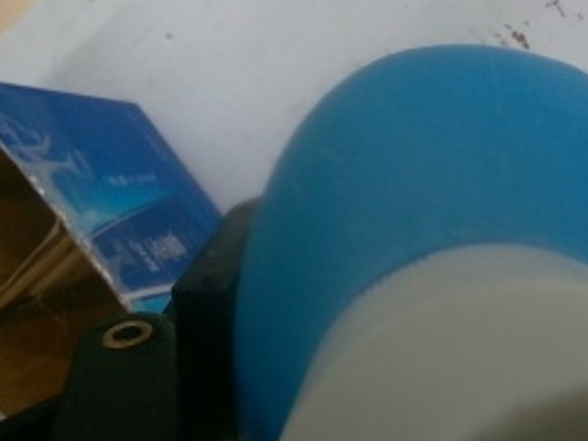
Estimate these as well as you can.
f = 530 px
<question>How much distance separates the camera from the spot at (145, 184) (inches)?</question>
<answer>About 14.3 inches from the camera.</answer>
<question>Camera distance of the spot at (214, 118) (inches)?</question>
<answer>Looks like 16.7 inches.</answer>
<question>The spot at (439, 211) is how far from the camera (inches)?</question>
<answer>About 3.1 inches.</answer>
<question>Is the bottle seen at (464, 221) or is the spot at (182, 55) the farther one from the camera?</question>
<answer>The spot at (182, 55) is farther.</answer>
<question>Work out whether the spot at (138, 258) or the spot at (192, 74) is the more distant one.</question>
<answer>The spot at (192, 74).</answer>
<question>Quick one: depth of the spot at (417, 229) (inches)?</question>
<answer>The camera is 3.1 inches from the spot at (417, 229).</answer>
